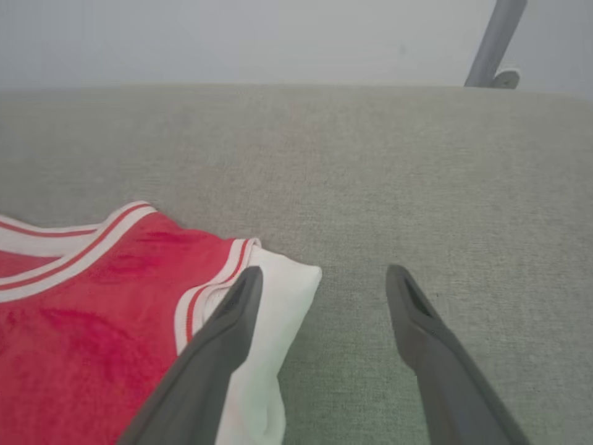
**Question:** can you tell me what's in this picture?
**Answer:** a garment with striped trim lies on a flat surface, with two dark gripper fingers reaching in from the bottom.

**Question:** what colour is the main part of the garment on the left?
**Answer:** red

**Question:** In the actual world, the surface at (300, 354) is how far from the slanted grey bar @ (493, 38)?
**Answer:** About 471 millimeters

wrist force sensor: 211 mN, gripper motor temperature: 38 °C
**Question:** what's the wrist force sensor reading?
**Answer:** 211 mN

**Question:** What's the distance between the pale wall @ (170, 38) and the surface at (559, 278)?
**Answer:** About 489 millimeters

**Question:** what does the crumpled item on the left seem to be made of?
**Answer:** soft fabric

